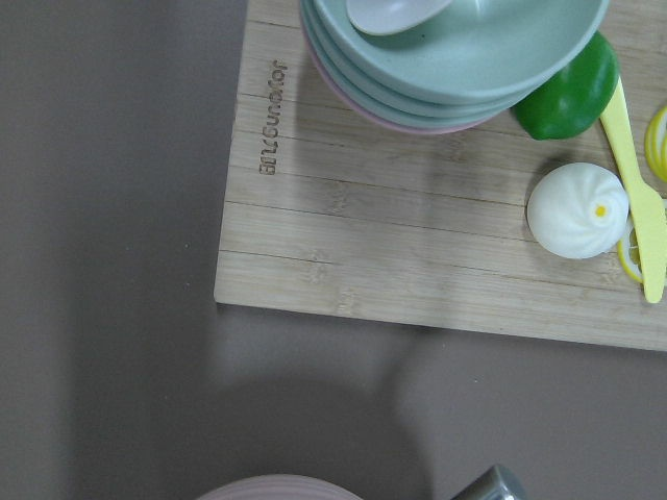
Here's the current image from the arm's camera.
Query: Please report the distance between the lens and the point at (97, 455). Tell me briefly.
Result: The point at (97, 455) sits about 314 mm away.
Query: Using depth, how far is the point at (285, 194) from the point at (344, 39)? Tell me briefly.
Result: Looks like 123 mm.
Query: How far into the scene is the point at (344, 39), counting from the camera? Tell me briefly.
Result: It's roughly 196 mm from the lens.
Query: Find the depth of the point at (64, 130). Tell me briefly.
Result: It's 303 mm away.
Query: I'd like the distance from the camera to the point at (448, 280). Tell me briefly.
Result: It's roughly 315 mm from the lens.
